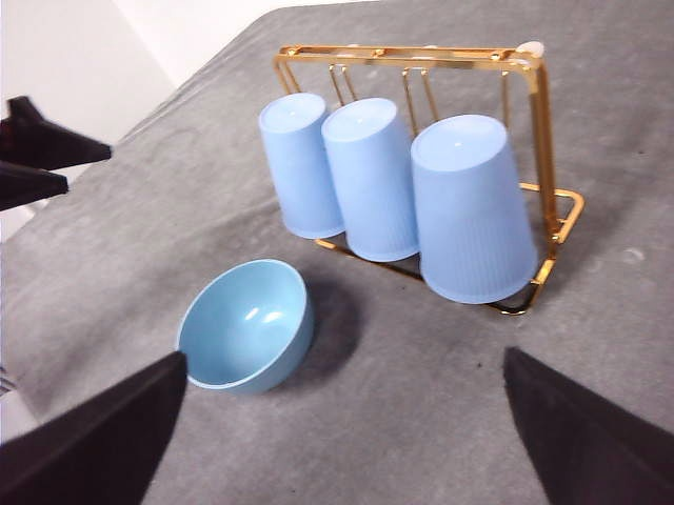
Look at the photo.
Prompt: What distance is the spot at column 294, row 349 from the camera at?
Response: Somewhere near 0.362 m.

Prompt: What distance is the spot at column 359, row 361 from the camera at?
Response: Somewhere near 0.384 m.

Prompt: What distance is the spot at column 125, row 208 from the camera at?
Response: Somewhere near 0.696 m.

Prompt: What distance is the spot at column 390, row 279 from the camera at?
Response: Somewhere near 0.425 m.

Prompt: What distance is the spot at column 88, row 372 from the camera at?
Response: Somewhere near 0.500 m.

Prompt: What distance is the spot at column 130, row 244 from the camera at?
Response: Somewhere near 0.631 m.

